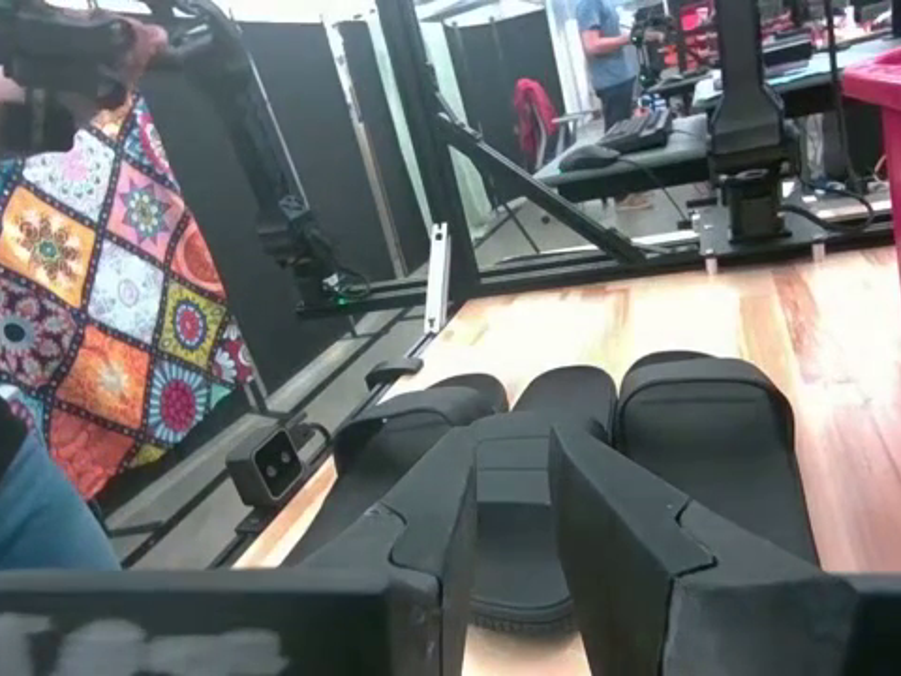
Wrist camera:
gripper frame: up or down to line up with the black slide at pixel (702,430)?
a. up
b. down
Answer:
b. down
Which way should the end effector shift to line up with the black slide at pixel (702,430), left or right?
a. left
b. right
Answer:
b. right
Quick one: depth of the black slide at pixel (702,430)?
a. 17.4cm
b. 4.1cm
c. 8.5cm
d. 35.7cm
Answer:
d. 35.7cm
